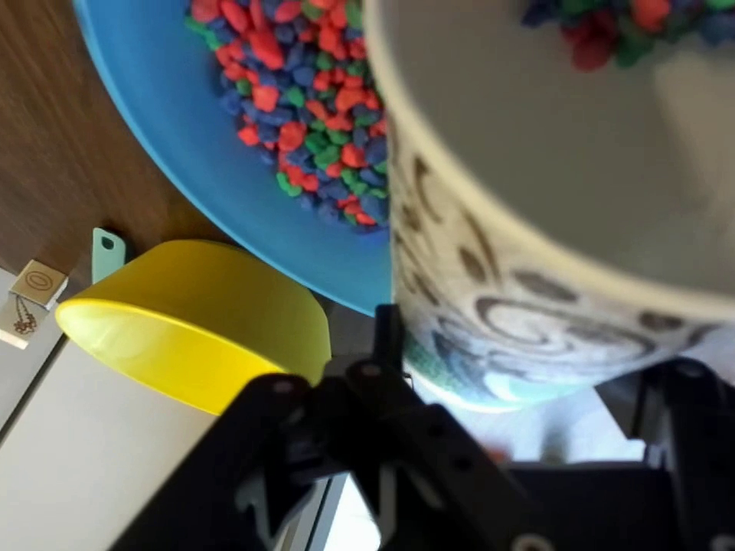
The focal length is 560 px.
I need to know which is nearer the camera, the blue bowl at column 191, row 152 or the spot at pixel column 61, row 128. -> The blue bowl at column 191, row 152
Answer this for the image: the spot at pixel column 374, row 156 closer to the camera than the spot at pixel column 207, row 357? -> Yep
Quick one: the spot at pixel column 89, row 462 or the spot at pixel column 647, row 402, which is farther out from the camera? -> The spot at pixel column 89, row 462
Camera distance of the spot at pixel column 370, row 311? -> 7.9 inches
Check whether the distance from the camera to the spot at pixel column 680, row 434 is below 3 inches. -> Nope
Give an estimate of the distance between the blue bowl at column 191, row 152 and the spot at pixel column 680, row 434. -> 5.6 inches
